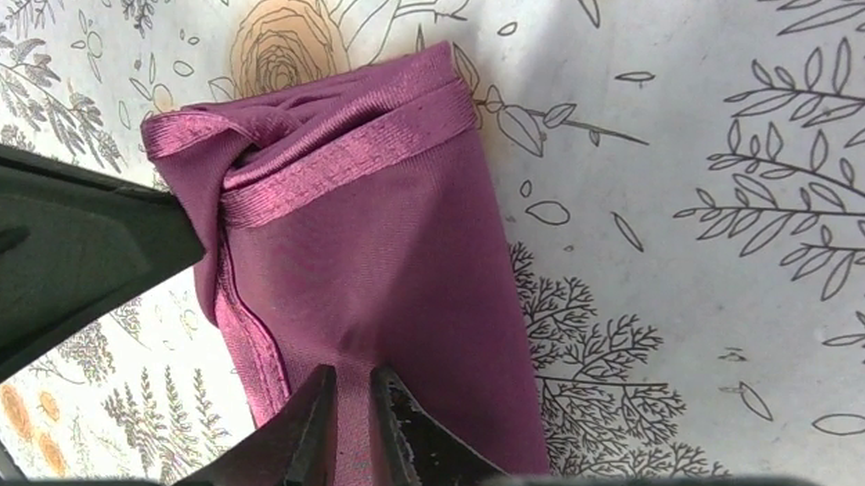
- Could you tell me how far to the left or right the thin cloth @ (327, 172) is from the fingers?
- left by 0.5 cm
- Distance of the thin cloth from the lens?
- approx. 11.9 cm
